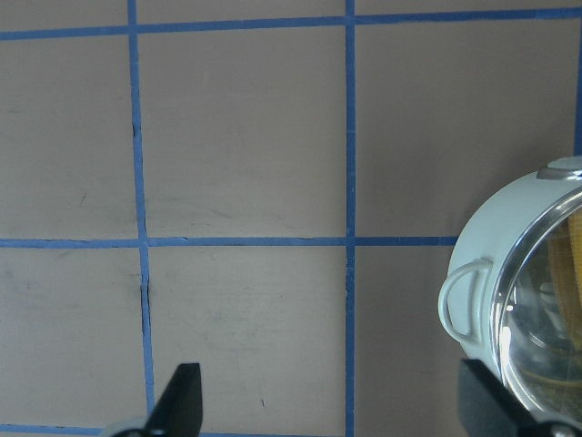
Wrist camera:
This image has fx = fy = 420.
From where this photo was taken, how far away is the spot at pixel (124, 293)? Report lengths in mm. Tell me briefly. The depth is 500mm.
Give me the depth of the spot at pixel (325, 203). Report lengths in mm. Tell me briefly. About 472mm from the camera.
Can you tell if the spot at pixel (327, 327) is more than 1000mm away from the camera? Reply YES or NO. NO
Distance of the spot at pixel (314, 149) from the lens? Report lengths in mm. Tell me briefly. Looks like 467mm.
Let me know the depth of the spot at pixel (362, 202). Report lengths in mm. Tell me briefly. Depth: 469mm.
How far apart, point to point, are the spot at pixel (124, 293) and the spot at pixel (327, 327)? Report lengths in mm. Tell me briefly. approx 244mm
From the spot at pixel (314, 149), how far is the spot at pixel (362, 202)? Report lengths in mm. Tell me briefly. Estimated: 80mm.
